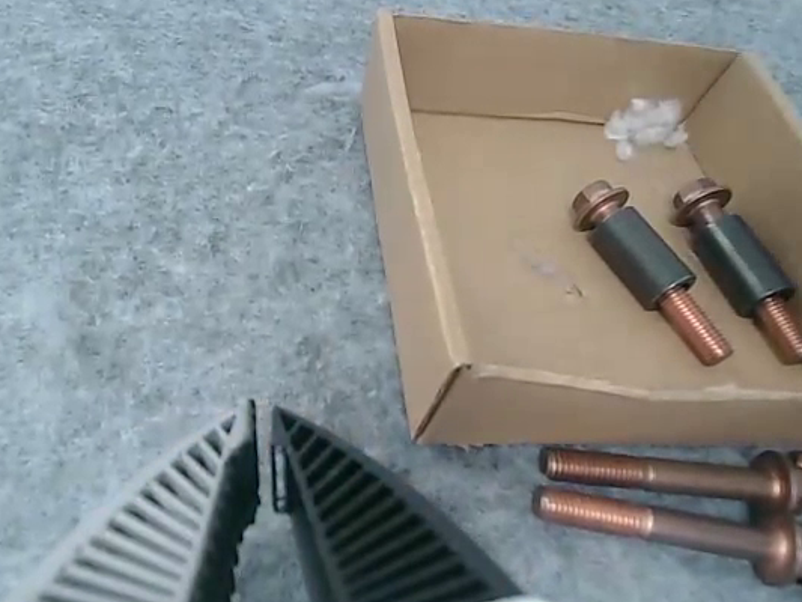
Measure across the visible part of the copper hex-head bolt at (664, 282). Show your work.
Physical size ~ 7.6 cm
Edges: (582, 189), (728, 355)
Size in the image = sqrt((728 - 582)**2 + (355 - 189)**2) = 221 px
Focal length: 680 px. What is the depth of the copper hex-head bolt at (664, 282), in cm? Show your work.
Distance = focal length * physical size / size in the image = 680 * 7.6 / 221 = 23.4 cm
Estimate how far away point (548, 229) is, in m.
0.25
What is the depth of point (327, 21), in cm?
31.7
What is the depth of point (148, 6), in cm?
30.5
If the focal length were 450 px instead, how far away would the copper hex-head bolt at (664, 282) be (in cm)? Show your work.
Distance = focal length * physical size / size in the image = 450 * 7.6 / 221 = 15.5 cm
